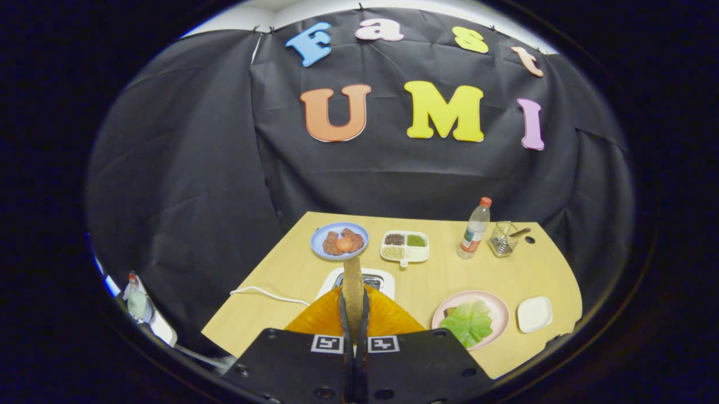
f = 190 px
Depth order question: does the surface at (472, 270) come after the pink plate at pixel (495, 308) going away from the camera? Yes
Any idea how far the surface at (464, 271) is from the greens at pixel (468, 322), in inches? 8.6 in
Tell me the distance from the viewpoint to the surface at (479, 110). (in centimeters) 58.6 cm
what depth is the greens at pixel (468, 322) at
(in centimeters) 27.1 cm
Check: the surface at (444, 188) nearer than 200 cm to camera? Yes
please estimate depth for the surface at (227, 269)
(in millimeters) 693 mm
